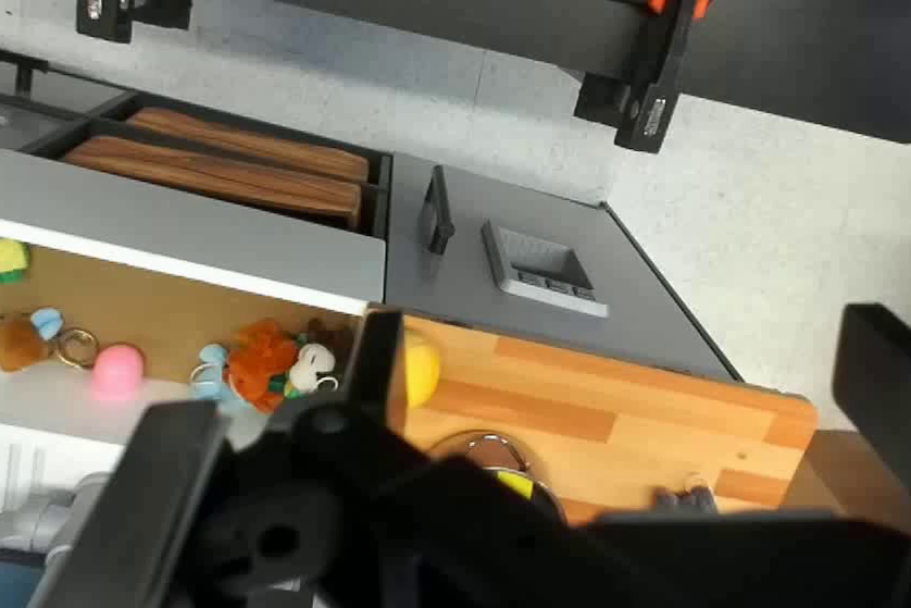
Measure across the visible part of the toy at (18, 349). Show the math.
True span ~ 4.6 cm
Edge pixels: (14, 314), (21, 369)
Apparent span = sqrt((21 - 14)**2 + (369 - 314)**2) = 55 px
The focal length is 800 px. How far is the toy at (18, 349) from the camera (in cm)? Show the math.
Depth = focal length * true span / apparent span = 800 * 4.6 / 55 = 66.9 cm
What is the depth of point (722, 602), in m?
0.083
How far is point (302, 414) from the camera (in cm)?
11.8
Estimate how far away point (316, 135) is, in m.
1.092
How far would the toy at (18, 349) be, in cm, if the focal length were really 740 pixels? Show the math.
Depth = focal length * true span / apparent span = 740 * 4.6 / 55 = 61.9 cm
